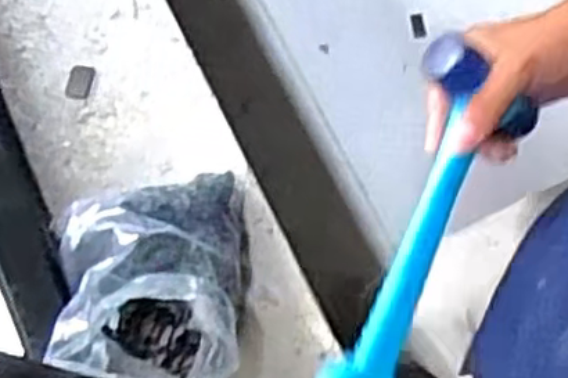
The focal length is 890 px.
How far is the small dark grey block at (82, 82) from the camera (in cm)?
88.8
